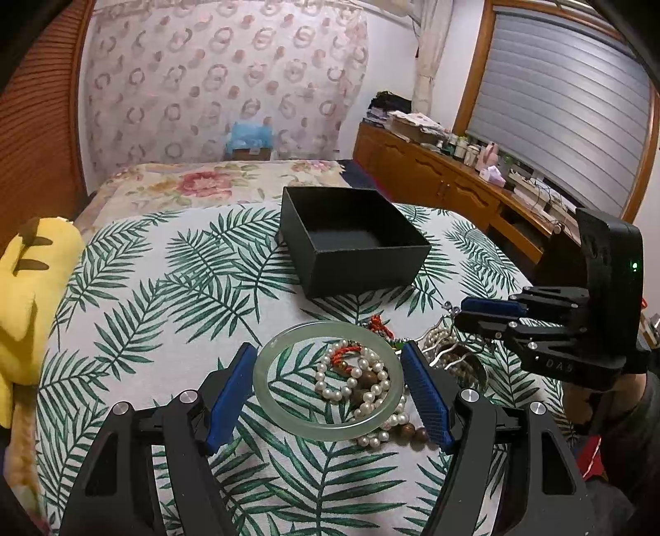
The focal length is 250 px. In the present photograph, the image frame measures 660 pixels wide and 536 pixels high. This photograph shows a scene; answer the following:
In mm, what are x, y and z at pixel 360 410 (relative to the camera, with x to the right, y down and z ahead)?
(21, 85, 151)

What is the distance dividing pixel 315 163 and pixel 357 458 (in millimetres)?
1488

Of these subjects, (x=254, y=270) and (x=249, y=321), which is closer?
(x=249, y=321)

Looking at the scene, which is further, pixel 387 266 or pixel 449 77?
pixel 449 77

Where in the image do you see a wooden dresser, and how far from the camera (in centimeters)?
(453, 181), 133.1 centimeters

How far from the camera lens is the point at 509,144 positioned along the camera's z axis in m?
1.258

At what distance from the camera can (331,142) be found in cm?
201.0

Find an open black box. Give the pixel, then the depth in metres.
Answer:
(363,268), 0.230 metres

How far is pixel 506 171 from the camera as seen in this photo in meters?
1.273

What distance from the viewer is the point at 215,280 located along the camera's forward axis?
22.9 centimetres

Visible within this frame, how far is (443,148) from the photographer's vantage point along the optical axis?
156.0cm

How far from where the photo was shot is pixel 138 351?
0.515 ft

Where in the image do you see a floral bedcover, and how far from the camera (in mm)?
[215,181], 1020 mm

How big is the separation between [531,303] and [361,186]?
1.198 metres

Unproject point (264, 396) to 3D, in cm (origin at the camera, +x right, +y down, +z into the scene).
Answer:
(-2.9, 5.2, 10.3)

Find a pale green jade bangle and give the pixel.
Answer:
(264, 371)

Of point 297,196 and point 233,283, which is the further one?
point 297,196

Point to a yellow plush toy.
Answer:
[29,297]

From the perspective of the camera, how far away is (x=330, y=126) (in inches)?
75.00

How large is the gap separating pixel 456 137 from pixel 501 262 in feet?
5.567

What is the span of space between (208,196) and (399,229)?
88.9cm

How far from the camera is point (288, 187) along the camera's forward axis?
0.276 meters
